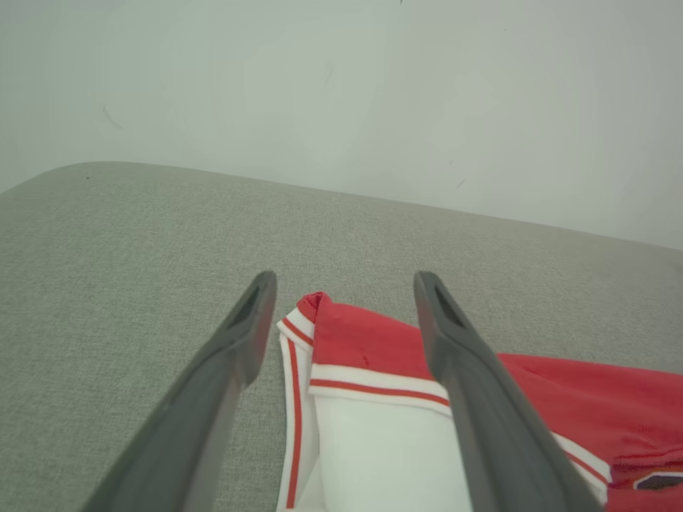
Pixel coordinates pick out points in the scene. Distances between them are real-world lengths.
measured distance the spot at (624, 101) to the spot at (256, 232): 65.0 centimetres
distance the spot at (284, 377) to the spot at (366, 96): 45.8 centimetres
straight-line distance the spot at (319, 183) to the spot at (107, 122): 33.0 centimetres
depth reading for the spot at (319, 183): 58.4 centimetres
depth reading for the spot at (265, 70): 49.4 centimetres
